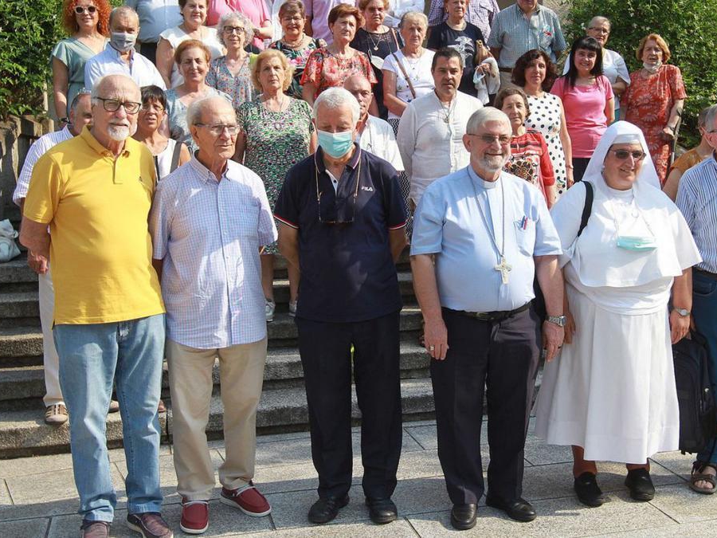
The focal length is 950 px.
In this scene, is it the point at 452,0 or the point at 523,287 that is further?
the point at 452,0

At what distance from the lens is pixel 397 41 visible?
8173 millimetres

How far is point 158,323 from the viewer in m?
4.51

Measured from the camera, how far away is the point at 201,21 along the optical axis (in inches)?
312

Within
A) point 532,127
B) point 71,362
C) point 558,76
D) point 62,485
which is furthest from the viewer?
point 558,76

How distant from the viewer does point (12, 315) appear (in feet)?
22.3

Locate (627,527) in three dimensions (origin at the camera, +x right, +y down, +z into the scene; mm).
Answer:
(1314, 1263, 4572)

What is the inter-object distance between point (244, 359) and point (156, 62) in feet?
13.9

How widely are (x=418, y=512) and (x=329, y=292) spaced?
1.23 meters

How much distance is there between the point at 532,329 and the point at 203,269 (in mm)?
1643

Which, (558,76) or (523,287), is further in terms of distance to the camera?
(558,76)

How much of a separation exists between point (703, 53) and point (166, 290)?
7.54 metres

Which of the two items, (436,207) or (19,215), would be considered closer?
(436,207)

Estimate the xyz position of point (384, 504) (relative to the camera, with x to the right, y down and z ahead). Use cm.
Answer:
(13, 118, 472)

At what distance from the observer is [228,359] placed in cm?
468

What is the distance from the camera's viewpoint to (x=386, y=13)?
28.3 feet

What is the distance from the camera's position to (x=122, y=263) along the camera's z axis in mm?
4356

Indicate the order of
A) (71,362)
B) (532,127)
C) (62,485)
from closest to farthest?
(71,362), (62,485), (532,127)

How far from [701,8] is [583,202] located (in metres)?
6.33

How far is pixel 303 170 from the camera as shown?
4713 millimetres

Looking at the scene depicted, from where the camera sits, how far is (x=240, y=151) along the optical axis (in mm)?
6762

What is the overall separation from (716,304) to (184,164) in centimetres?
289

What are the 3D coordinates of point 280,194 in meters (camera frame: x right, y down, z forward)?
(-0.39, -0.37, 4.73)
